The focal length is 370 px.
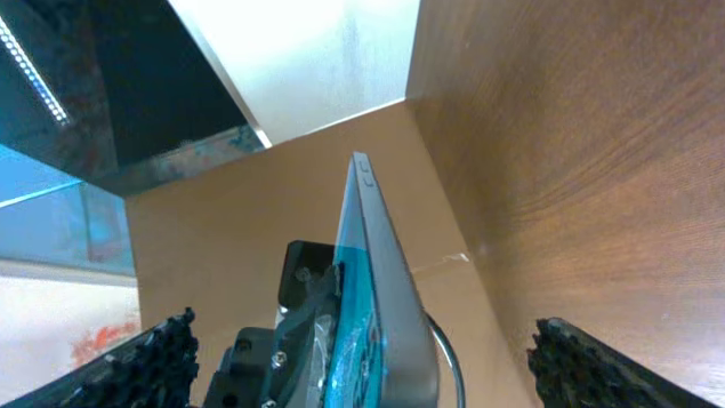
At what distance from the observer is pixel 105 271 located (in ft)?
3.62

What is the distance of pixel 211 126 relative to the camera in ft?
3.13

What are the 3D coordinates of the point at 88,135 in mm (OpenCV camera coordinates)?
(-731, -183, 971)

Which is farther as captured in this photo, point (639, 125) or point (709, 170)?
point (639, 125)

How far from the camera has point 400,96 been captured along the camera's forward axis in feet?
3.00

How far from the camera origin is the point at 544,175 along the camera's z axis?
0.45 meters

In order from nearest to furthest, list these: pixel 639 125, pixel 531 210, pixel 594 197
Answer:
pixel 639 125 < pixel 594 197 < pixel 531 210

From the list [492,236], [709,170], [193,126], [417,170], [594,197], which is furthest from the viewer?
[193,126]

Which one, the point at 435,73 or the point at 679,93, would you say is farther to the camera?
the point at 435,73

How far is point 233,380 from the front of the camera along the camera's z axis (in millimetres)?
173

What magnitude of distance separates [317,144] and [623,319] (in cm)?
71.6

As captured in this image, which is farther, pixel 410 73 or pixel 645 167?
pixel 410 73

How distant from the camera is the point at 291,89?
76.0 cm

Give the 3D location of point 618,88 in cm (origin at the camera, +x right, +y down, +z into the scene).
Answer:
(20.9, -9.4, 30.2)

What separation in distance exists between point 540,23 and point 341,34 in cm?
38.5

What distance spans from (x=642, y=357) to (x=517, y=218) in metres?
0.22

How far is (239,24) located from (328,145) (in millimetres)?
393

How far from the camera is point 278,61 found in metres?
0.67

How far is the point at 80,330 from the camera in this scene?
46.71 inches

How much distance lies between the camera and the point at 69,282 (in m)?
1.06

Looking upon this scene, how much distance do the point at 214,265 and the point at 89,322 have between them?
66.6cm

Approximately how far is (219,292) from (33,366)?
0.79 meters

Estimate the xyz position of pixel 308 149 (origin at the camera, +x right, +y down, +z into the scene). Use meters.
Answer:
(-0.134, -0.137, 0.927)
